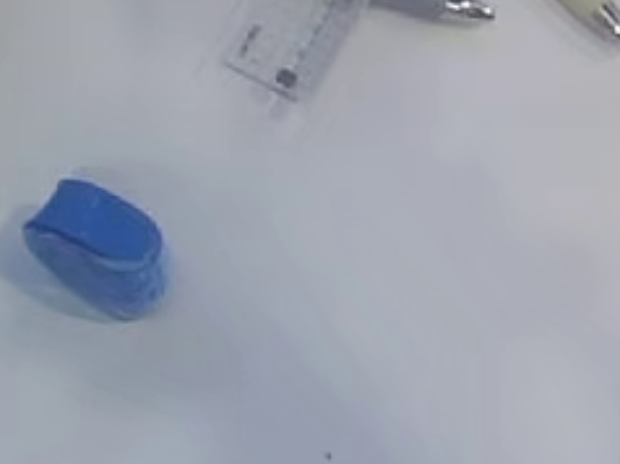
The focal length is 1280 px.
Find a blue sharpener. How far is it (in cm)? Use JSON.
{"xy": [92, 243], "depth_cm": 32.7}
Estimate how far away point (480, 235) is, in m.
0.379
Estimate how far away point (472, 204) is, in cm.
38.3
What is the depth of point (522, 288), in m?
0.375
